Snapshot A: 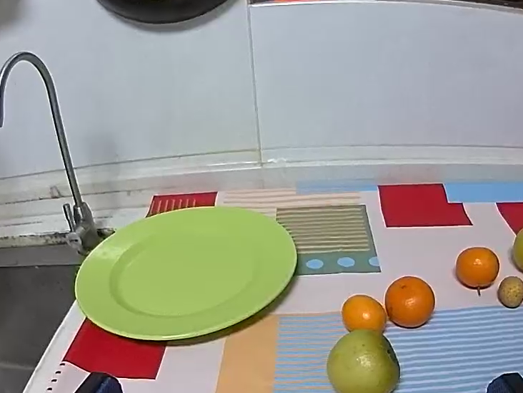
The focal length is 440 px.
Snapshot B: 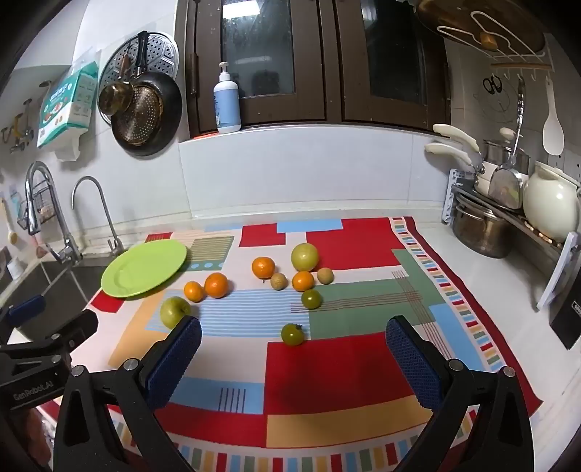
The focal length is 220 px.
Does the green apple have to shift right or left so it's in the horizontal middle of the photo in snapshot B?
Right
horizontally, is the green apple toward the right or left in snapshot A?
Right
